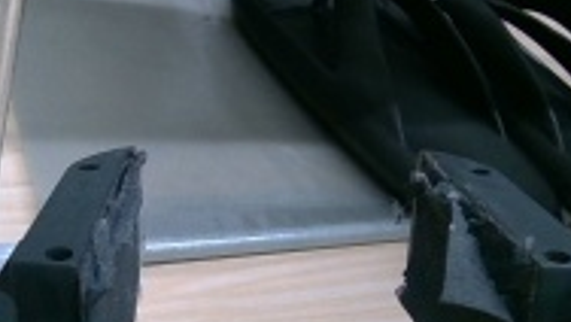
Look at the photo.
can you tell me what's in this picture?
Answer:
a robot gripper's two dark jaws are in front of a flat grey panel with a shiny edge, with a black object with curved strips lying at the upper right.
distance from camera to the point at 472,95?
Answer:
39.4 cm
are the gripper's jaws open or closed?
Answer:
they're open, with a wide gap between them.
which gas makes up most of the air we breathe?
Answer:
nitrogen
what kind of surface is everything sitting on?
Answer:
a light surface with wood grain
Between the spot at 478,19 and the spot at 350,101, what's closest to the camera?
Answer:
the spot at 350,101
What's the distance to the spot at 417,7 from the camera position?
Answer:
43.9 cm
